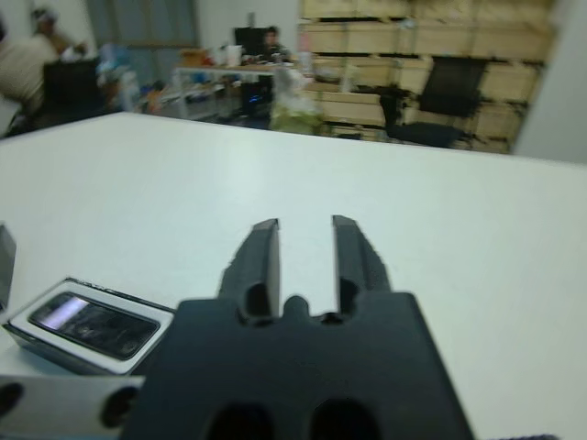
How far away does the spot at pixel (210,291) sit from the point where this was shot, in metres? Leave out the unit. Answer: 0.22
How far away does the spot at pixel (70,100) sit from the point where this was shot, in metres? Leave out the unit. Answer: 1.60
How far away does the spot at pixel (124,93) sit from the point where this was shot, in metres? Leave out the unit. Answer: 2.96
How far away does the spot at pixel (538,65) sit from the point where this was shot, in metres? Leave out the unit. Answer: 1.73
